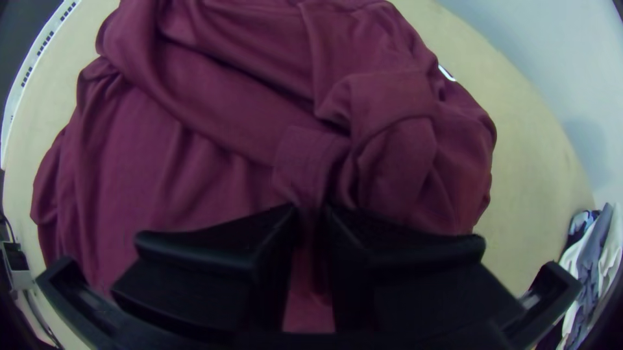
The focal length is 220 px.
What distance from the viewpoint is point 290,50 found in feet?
0.414

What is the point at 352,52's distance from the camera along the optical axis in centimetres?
12.7

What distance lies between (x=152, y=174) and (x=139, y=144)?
0.029 m

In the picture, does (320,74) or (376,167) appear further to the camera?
(320,74)

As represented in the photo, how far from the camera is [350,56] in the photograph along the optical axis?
0.126 metres

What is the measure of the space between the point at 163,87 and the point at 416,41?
6.98 inches

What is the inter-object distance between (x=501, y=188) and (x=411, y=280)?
0.579 feet

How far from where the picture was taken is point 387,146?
95 mm

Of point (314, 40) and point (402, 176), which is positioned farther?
point (314, 40)

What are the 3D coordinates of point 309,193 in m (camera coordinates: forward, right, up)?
(0.102, -0.001, -0.021)

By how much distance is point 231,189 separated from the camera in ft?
0.399

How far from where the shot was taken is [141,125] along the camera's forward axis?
13.0 cm

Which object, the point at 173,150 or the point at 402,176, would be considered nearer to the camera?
the point at 402,176

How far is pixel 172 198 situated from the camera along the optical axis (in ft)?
0.381

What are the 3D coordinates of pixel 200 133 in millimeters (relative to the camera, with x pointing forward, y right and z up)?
(121, -66, 9)

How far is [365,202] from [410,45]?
11.5 centimetres

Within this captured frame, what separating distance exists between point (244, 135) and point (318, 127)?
0.040 meters

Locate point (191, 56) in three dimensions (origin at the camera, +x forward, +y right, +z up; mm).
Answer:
(123, -80, 61)

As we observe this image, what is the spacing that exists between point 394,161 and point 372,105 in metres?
0.027

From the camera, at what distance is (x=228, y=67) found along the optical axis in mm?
126

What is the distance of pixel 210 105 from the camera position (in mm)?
117
